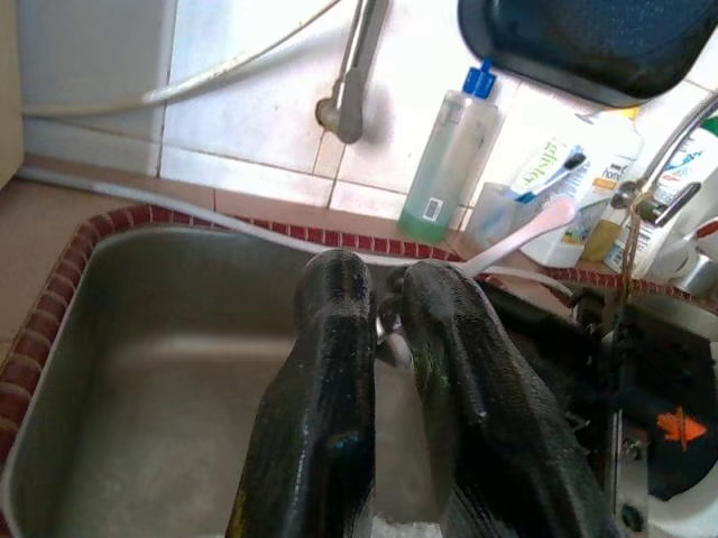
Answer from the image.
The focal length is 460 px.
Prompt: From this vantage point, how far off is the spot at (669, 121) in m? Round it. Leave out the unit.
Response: 0.64

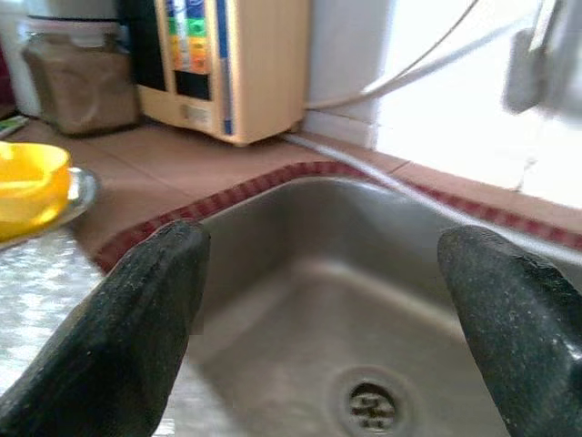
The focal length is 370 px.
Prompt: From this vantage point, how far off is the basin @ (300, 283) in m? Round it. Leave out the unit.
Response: 0.48

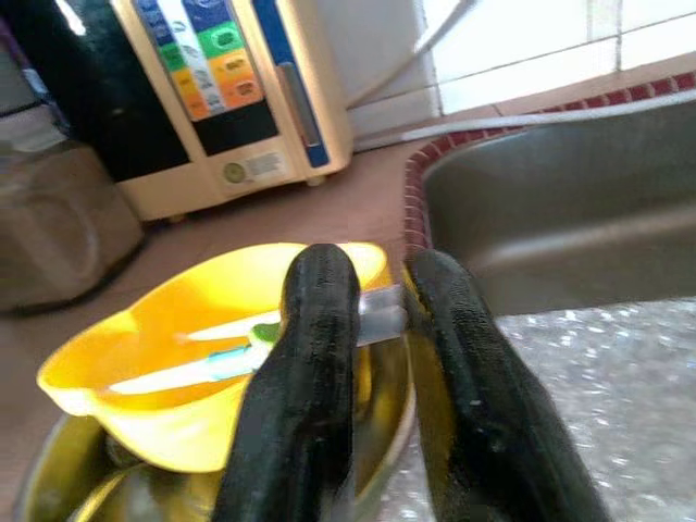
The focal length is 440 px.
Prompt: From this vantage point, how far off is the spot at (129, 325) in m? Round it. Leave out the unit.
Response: 0.21

